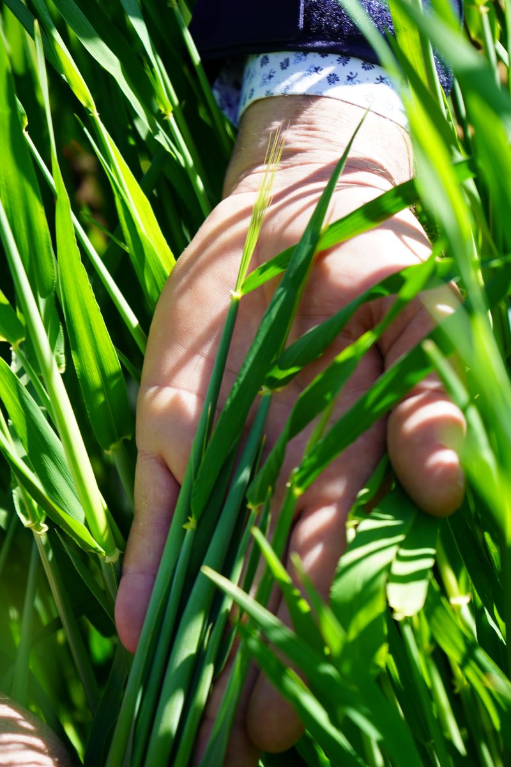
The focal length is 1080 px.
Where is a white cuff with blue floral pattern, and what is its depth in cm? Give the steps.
Location: (308, 82)
Edges: (218, 79), (392, 85)
Size in pixels = sqrt((392 - 218)^2 + (85 - 79)^2) = 174 px
Physical size: about 7.5 cm
Distance = focal length * physical size / size in pixels = 1080 * 7.5 / 174 = 46.6 cm
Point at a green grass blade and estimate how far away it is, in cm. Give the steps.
Location: (87, 321)
Edges: (35, 35), (112, 446)
Size in pixels = sqrt((112 - 35)^2 + (446 - 35)^2) = 418 px
Physical size: about 13.9 cm
Distance = focal length * physical size / size in pixels = 1080 * 13.9 / 418 = 35.9 cm
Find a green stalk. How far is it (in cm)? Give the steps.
Location: (97, 262)
Edges: (23, 131), (145, 351)
Size in pixels = sqrt((145 - 23)^2 + (351 - 131)^2) = 252 px
Physical size: about 8.6 cm
Distance = focal length * physical size / size in pixels = 1080 * 8.6 / 252 = 36.9 cm
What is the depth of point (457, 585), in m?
0.319
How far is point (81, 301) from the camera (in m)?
0.353
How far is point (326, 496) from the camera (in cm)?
34.0
